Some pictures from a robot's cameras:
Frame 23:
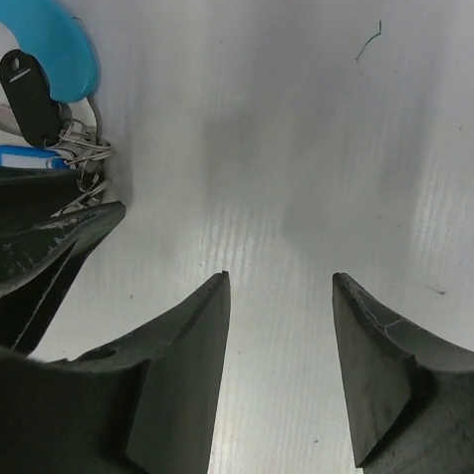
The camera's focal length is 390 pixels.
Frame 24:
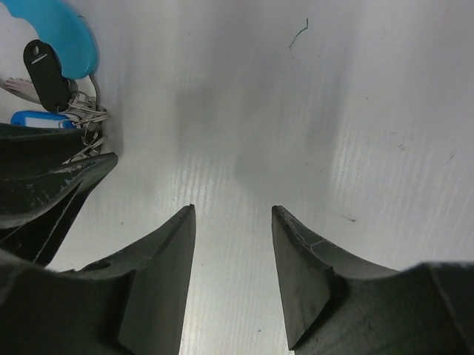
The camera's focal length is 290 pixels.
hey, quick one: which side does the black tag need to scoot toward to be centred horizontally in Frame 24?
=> Right
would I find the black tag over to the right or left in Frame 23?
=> Left
